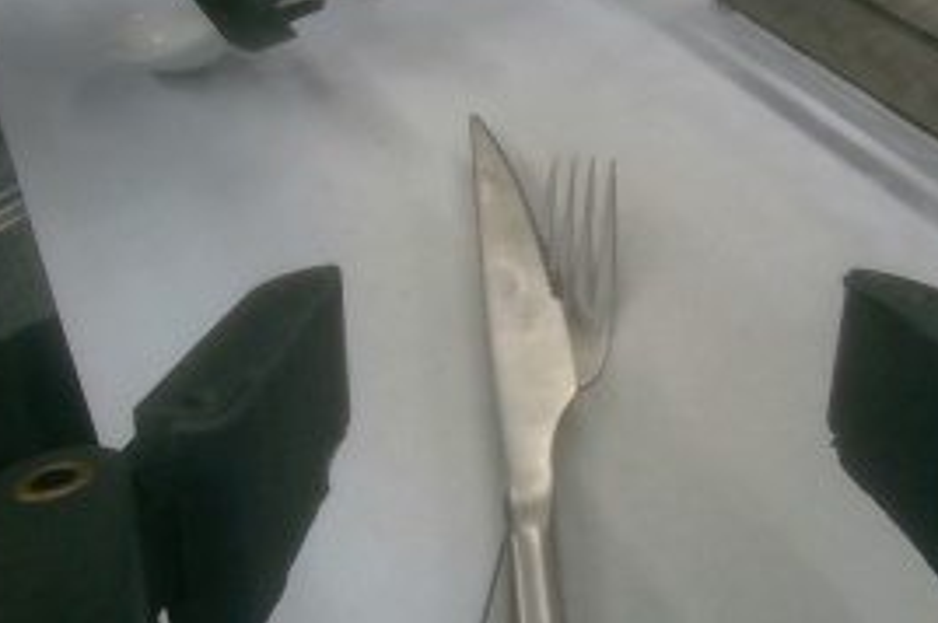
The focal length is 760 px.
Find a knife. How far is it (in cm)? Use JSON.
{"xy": [533, 376], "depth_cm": 18.2}
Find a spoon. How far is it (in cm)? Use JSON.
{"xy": [169, 40], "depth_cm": 29.9}
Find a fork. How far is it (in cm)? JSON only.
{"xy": [579, 243], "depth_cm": 22.3}
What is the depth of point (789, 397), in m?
0.186
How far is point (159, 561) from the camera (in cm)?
6.6
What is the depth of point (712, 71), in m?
0.258
